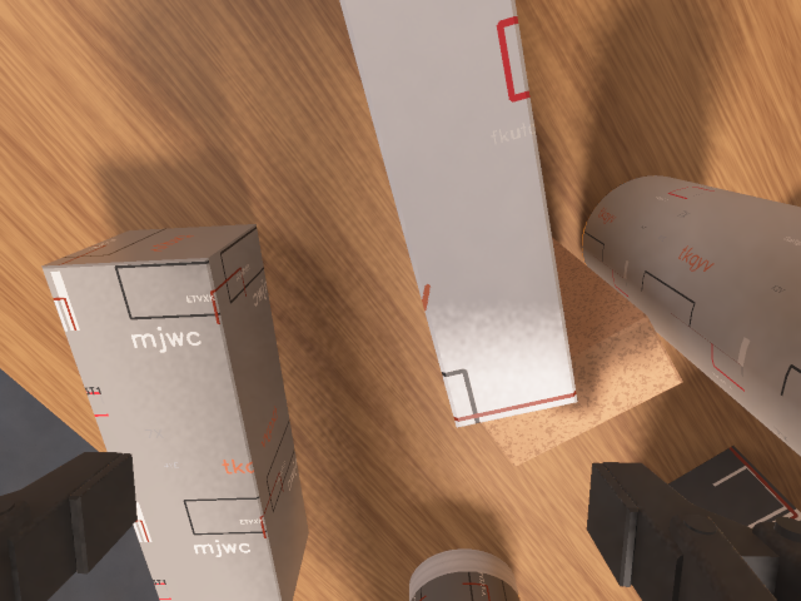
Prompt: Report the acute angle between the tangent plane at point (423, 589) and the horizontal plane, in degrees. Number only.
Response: 89

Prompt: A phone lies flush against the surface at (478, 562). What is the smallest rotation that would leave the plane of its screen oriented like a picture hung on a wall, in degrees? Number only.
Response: 0

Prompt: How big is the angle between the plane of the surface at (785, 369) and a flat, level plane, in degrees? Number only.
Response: 90

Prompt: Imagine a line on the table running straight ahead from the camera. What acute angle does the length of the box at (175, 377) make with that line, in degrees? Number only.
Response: 5

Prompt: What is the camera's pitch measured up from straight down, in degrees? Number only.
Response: 22

